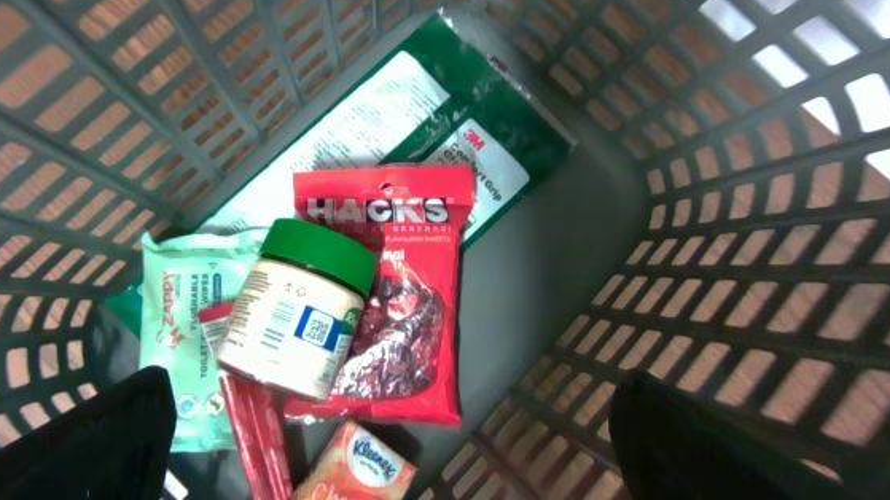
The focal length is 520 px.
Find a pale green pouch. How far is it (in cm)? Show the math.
Pixel: (199, 263)
Opposite edges: (198, 452), (204, 235)
Size in pixels = sqrt((204 - 198)^2 + (452 - 235)^2) = 217 px
True size ≈ 12.9 cm
Distance = focal length * true size / size in pixels = 520 * 12.9 / 217 = 30.9 cm
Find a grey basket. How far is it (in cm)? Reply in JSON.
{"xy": [110, 61], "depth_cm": 19.4}
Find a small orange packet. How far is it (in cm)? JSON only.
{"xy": [362, 473], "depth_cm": 30.0}
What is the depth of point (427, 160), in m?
0.358
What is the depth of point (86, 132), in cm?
21.3
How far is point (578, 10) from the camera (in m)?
0.311
